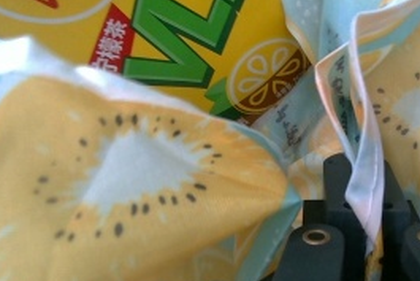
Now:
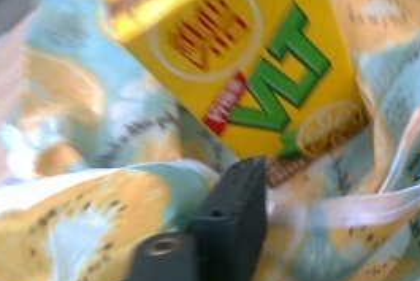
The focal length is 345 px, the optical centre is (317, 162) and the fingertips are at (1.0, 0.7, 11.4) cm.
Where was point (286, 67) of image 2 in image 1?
out of view
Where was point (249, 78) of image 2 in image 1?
[134, 16]
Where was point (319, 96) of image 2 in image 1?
[242, 33]
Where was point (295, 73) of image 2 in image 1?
[200, 4]
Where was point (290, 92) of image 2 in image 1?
[201, 31]
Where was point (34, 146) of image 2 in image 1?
out of view
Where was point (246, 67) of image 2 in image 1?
[124, 0]
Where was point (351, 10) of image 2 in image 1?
out of view
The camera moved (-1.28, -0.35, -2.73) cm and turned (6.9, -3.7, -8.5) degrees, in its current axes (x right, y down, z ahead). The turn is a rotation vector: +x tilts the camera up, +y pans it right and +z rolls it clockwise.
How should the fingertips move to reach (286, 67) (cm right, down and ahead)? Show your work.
Match in image 1: out of view, so can't triangulate
Estimated depth ≈ 13.2 cm
Right of the camera = (x - centre x) * depth / focal length = (286 - 317) * 13.2 / 345 = -1.2 cm
Down from the camera = (y - centre y) * depth / focal length = (67 - 162) * 13.2 / 345 = -3.6 cm
Offset = (right, down, depth) - fingertips = (-1.2, -3.6, 13.2) - (1.0, 0.7, 11.4) = (-2.2, -4.3, 1.8) cm
Would closing now pinch that exact spot? no
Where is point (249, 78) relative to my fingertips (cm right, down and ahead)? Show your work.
Match in image 1: (134, 16)
Lens distortion: small
With the camera's turn undone = (134, 16) rotated by (-6.9, 3.7, 8.5) degrees = (188, 44)
Shift in x = 188 - 249 = -61 px
Pixels from centre = 188 - 317 = -129 px
Depth = (focal length * move right - pixels from centre * move ahead) / shift = (345 * (-1.28) - (-129) * (-2.73)) / (-61) = (-441.6 - 352.17) / (-61) = -793.77 / (-61) = 13.0 cm
Right of the camera = (x - centre x) * depth / focal length = (249 - 317) * 13.0 / 345 = -2.6 cm
Down from the camera = (y - centre y) * depth / focal length = (78 - 162) * 13.0 / 345 = -3.2 cm
Offset = (right, down, depth) - fingertips = (-2.6, -3.2, 13.0) - (1.0, 0.7, 11.4) = (-3.6, -3.9, 1.6) cm
Would closing now pinch that exact spot? no
